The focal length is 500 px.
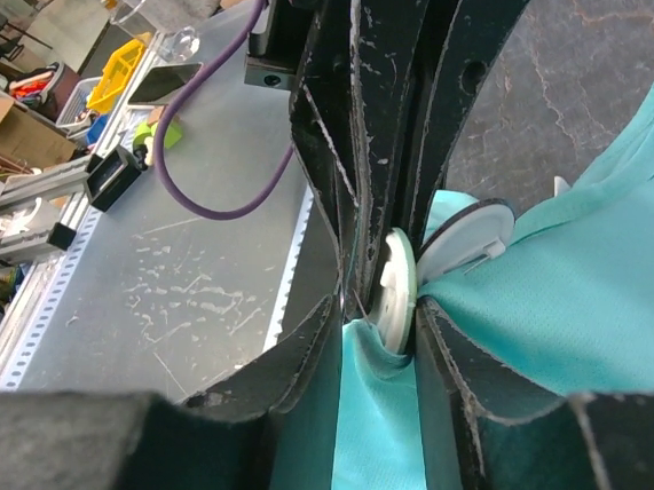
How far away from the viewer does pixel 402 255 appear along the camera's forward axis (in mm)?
140

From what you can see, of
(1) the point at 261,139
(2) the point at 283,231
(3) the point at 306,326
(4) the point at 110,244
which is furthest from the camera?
(4) the point at 110,244

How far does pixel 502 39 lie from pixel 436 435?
107mm

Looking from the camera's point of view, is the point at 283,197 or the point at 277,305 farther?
the point at 283,197

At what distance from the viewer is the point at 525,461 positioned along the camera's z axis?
0.044 metres

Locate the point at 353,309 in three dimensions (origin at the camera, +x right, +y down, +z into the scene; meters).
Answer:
(0.009, 0.021, 0.161)

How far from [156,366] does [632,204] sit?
1.256ft

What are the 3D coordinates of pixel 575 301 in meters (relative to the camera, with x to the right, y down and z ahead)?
(0.127, 0.029, 0.240)

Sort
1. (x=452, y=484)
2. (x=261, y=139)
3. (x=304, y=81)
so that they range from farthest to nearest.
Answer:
(x=261, y=139)
(x=304, y=81)
(x=452, y=484)

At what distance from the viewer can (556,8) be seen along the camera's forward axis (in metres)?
0.371

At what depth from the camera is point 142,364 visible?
45.2 centimetres

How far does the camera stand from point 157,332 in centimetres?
46.1

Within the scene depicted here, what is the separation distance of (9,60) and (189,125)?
4846 mm

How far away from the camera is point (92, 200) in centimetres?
63.5

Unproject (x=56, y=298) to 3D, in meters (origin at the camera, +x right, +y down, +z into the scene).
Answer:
(-0.310, 0.062, 0.609)

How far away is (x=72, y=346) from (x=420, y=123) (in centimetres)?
50.4

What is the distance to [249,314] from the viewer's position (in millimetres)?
403

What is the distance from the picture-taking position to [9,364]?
23.31 inches

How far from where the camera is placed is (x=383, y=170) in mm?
143

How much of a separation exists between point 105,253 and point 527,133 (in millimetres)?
475

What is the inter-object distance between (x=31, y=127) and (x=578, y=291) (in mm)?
3178

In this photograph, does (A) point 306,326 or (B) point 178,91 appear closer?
(A) point 306,326

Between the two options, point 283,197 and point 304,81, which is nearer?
point 304,81
